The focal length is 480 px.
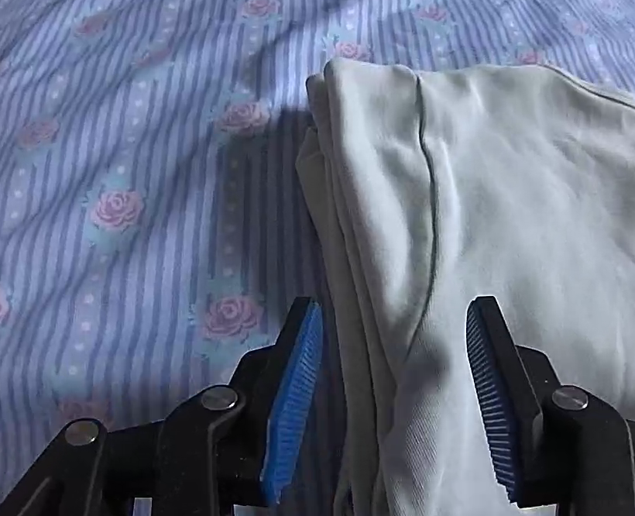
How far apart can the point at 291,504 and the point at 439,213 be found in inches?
4.20

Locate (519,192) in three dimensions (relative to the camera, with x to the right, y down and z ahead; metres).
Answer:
(0.075, -0.023, 0.165)

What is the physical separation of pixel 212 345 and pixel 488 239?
99 millimetres

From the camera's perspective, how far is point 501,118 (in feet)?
0.606

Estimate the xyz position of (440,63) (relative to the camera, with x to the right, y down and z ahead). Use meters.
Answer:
(0.063, -0.101, 0.228)

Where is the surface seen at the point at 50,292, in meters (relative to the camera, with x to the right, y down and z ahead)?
(-0.102, 0.016, 0.160)

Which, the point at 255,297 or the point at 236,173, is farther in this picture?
the point at 236,173

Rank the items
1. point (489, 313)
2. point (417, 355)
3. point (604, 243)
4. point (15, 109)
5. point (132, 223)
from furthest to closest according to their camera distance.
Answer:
point (15, 109), point (132, 223), point (604, 243), point (417, 355), point (489, 313)

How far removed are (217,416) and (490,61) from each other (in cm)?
22.9

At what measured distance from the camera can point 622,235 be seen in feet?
0.517

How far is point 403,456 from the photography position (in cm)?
12.2

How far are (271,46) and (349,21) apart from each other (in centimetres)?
4.7

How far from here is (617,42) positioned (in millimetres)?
244

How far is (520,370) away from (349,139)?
106 millimetres

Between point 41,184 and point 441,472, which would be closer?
point 441,472

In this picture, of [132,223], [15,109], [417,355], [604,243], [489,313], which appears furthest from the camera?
[15,109]

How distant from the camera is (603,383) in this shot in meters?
0.129

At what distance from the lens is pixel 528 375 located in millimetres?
84

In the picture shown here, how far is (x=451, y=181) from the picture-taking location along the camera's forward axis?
166 millimetres

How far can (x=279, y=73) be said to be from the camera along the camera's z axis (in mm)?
211

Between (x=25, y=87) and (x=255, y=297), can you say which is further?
(x=25, y=87)

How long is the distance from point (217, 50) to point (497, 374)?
20.3 centimetres

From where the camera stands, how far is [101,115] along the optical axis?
7.87 inches
